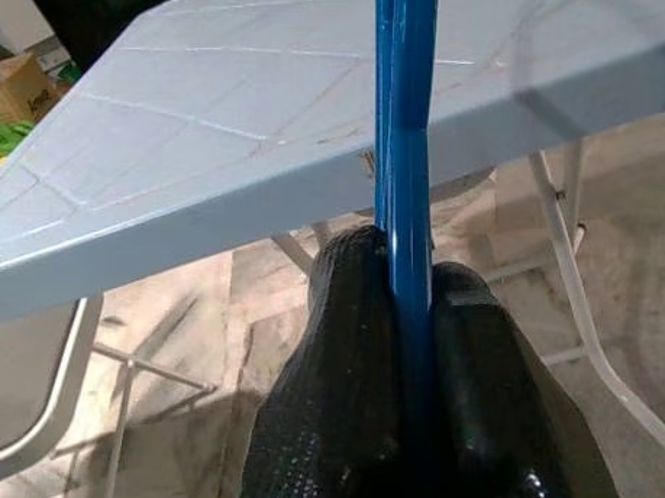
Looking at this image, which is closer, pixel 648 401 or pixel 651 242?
pixel 648 401

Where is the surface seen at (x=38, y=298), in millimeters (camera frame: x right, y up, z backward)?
(-212, -36, -427)

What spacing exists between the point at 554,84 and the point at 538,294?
0.872 metres

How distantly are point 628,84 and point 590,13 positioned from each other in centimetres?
6.5

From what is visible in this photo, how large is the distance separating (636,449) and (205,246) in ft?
2.546

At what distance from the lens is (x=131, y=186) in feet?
1.396

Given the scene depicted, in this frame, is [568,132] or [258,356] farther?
[258,356]

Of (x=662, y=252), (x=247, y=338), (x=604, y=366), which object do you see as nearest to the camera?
(x=604, y=366)

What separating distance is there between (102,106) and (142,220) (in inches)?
11.76

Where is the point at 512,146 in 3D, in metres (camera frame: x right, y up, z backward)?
(0.109, 0.062, -0.354)

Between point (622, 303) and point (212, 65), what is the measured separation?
853mm

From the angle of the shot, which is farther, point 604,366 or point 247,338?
point 247,338

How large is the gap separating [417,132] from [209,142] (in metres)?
0.369

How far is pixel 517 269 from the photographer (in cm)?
116.9

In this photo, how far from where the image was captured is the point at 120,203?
409 millimetres

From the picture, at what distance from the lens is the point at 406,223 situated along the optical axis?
8.2 cm

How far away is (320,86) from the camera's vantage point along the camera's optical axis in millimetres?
438

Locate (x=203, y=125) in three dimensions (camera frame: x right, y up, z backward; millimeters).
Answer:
(-101, 97, -465)

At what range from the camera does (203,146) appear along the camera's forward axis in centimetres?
43.1

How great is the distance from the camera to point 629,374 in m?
0.950

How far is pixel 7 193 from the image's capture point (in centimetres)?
51.7

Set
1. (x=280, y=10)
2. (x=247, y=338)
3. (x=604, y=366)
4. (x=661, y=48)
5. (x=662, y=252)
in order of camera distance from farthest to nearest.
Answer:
(x=247, y=338), (x=662, y=252), (x=604, y=366), (x=280, y=10), (x=661, y=48)

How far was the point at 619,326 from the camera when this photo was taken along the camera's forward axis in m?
1.024
